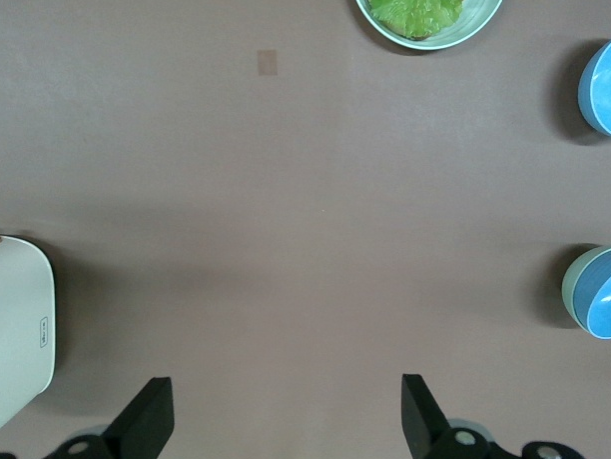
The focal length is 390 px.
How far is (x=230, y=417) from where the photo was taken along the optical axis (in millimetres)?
590

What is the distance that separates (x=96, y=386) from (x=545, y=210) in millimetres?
703

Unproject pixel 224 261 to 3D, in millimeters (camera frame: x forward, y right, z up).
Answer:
(539, -113, -44)

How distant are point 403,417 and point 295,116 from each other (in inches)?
16.66

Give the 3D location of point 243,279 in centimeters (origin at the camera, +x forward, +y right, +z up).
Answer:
(54.6, -8.8, -7.0)

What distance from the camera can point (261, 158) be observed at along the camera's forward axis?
1.684 feet

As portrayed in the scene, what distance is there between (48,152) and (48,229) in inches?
4.01

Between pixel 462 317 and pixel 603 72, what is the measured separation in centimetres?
37.4

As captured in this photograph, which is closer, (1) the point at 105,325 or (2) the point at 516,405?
(1) the point at 105,325

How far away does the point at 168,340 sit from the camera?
56.1 centimetres

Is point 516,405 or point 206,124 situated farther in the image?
point 516,405

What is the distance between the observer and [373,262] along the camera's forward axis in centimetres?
54.8

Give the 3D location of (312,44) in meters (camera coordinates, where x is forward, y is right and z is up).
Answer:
(0.488, 0.010, 0.232)

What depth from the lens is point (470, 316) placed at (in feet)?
1.870

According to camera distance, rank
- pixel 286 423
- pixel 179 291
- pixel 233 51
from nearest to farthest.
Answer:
pixel 233 51, pixel 179 291, pixel 286 423

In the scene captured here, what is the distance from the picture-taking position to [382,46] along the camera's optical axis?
491 mm

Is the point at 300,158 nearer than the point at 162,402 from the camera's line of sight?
No

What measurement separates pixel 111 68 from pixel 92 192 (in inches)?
6.25

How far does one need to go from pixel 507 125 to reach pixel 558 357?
0.370 m

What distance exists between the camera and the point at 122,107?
494 millimetres

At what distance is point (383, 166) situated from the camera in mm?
521

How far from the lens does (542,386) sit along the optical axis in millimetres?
599

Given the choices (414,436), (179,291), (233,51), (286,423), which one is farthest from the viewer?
(286,423)
